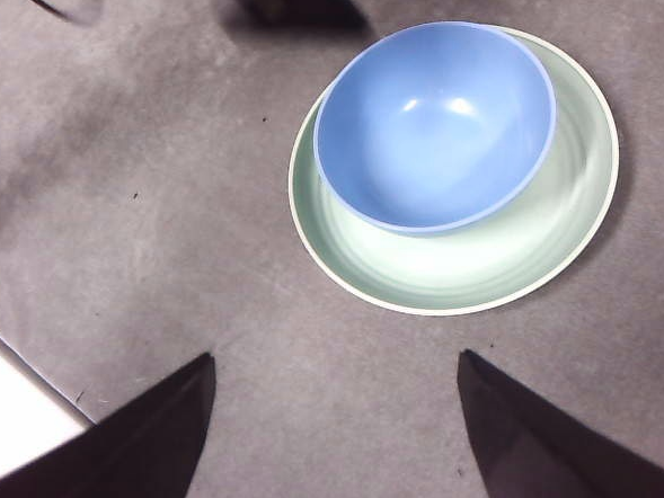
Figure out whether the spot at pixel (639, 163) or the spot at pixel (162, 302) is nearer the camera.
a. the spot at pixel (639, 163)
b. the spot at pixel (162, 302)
a.
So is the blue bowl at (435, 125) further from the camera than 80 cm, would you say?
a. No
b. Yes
a.
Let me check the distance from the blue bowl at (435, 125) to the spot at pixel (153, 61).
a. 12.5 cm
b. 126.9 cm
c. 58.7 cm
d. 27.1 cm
d.
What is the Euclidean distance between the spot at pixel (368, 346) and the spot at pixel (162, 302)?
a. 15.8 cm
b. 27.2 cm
a.
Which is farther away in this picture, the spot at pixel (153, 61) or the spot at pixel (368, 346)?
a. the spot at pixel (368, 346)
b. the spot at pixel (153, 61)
b.
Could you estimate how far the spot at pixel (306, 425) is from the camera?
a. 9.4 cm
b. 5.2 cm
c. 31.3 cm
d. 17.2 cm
c.
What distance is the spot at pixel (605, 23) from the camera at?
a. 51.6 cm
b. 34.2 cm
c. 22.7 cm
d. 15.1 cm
b.
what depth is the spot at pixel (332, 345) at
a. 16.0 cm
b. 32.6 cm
b.
